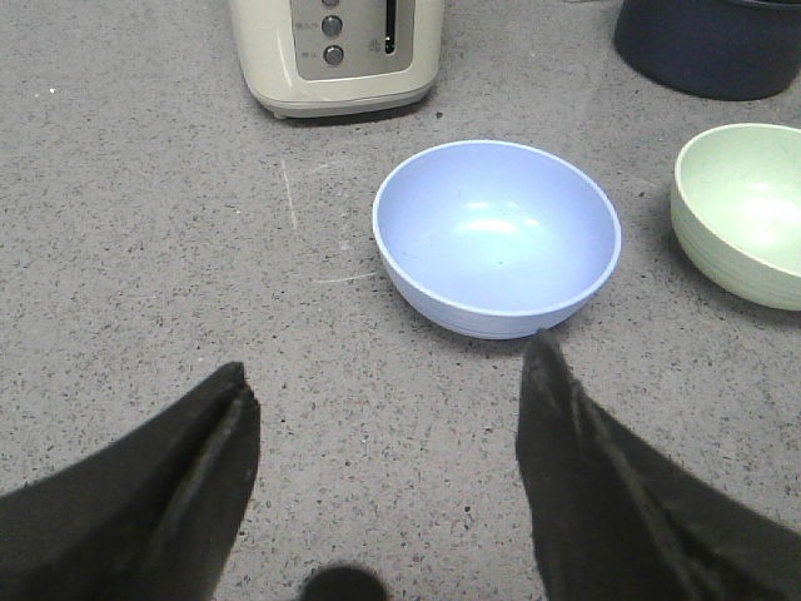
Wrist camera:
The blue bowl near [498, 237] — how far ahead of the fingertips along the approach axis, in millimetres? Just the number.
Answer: 273
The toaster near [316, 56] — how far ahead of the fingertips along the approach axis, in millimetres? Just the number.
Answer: 350
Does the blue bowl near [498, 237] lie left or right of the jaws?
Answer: right
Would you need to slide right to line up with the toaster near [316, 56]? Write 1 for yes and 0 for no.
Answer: 0
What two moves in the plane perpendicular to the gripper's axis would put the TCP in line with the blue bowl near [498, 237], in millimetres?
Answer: right by 65, down by 42
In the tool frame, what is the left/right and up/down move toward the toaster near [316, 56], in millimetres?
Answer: left by 53, up by 63
